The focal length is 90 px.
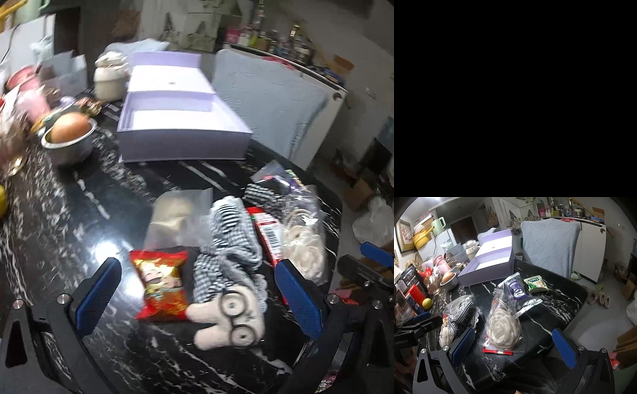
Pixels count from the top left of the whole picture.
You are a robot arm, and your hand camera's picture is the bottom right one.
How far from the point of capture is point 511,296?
0.191 m

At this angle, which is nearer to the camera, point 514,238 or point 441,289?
point 441,289

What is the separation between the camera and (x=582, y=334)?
2.400 ft

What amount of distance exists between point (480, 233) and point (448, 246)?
1.250ft

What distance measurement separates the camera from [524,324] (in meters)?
0.188

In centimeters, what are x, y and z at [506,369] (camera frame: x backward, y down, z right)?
(-13.1, 12.1, -1.3)

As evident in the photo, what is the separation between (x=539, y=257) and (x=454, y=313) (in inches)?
22.81

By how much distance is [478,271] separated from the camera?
30.9 centimetres

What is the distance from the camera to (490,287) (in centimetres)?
30.8

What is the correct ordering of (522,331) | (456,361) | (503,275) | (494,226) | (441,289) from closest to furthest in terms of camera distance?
(456,361) → (522,331) → (503,275) → (441,289) → (494,226)

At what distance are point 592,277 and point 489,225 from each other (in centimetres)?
256.2

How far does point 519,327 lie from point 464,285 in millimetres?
314

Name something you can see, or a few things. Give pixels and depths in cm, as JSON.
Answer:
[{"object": "pale blue cover", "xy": [550, 247], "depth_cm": 47.3}, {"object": "purple packet", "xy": [517, 289], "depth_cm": 19.7}, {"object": "green packet", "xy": [537, 285], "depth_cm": 24.7}, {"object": "bagged white fabric flower", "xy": [502, 330], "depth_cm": 15.4}, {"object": "open lilac box", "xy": [491, 268], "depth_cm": 30.3}]

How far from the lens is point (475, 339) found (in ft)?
0.601

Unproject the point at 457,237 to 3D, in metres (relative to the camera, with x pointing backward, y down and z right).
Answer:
(-2.551, -2.491, -2.203)

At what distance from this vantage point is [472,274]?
319 mm

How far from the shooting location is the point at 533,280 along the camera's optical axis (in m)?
0.268

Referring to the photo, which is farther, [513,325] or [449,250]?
[449,250]
